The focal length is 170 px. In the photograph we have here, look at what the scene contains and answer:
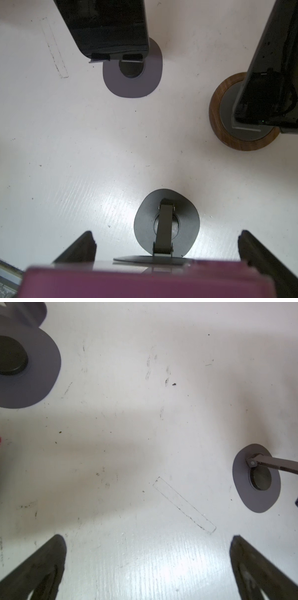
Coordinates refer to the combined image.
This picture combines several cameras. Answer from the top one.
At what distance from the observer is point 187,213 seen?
0.211m

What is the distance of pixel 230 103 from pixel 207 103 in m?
0.029

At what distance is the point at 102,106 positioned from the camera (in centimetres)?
23.3

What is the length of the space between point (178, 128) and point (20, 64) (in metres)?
0.239

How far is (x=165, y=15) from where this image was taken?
0.218m

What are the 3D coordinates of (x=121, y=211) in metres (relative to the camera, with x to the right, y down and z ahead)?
(-0.035, 0.077, 0.227)

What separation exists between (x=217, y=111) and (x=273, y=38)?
0.361 feet

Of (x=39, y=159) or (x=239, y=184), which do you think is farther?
(x=39, y=159)

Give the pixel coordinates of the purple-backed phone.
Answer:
(144,281)

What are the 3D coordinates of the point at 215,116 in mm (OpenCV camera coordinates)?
(84, -38, 200)

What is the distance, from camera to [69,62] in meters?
0.241

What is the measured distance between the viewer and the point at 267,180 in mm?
195

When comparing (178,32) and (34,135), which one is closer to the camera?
(178,32)

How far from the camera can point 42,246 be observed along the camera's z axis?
0.247 metres

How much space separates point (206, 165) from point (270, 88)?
0.114 m

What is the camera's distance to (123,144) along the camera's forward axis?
0.747 feet

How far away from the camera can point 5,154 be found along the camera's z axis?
0.849 ft

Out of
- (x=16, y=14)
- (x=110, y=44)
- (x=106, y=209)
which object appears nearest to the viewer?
(x=110, y=44)
